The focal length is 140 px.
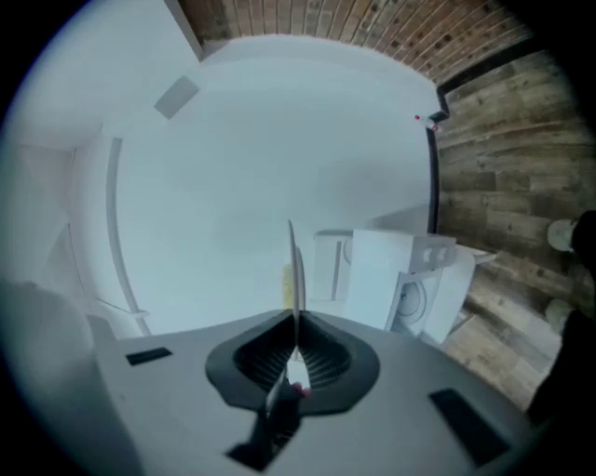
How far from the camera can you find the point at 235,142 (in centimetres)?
51.1

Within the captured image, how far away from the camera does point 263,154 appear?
53.5 cm

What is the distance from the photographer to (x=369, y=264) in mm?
457

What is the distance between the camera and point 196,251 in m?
0.58

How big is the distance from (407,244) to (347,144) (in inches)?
20.40

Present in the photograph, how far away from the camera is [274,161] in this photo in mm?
545

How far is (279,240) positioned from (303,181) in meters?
0.27

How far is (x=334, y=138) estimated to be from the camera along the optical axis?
0.55m

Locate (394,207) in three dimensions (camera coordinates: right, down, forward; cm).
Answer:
(49.1, -15.8, 63.5)

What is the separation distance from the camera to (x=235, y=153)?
521mm

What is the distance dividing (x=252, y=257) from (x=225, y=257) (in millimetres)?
129

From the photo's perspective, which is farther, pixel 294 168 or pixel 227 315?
pixel 227 315

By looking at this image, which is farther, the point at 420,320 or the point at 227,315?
the point at 227,315

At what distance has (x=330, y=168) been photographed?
571 millimetres

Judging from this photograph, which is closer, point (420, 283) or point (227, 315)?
point (420, 283)

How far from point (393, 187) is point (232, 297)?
1.00 meters

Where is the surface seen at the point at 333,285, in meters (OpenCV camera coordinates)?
(0.170, 0.232, 0.656)
